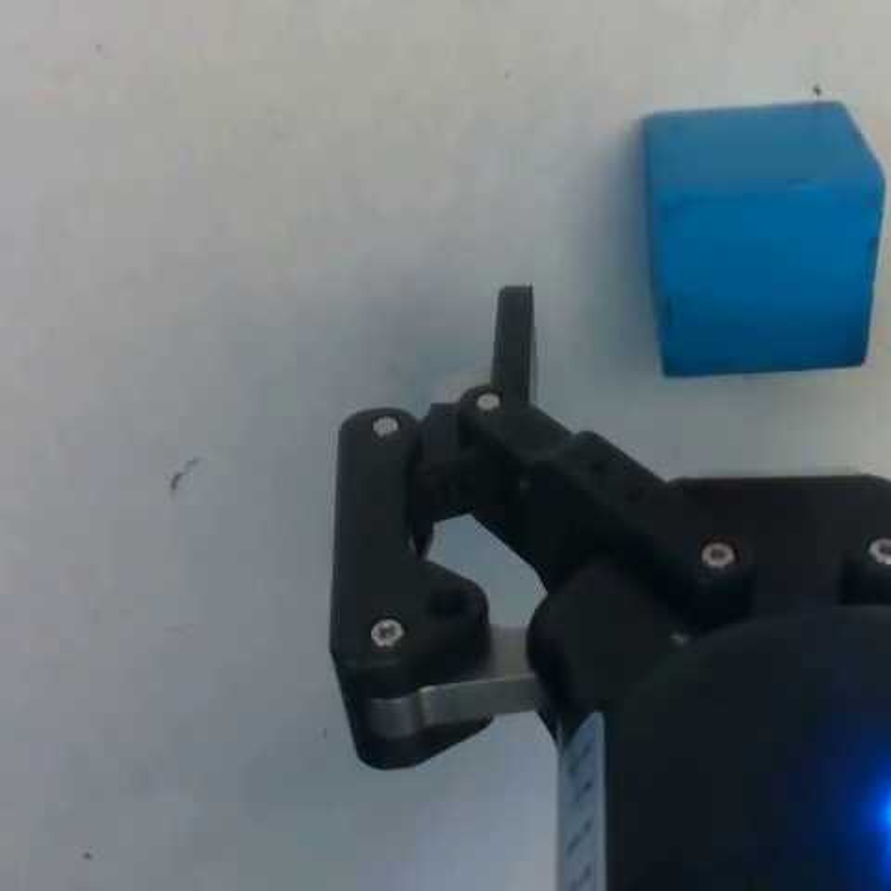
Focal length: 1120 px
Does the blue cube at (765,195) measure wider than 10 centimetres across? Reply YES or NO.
NO
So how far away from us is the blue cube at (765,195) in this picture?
Looks like 9.6 inches.
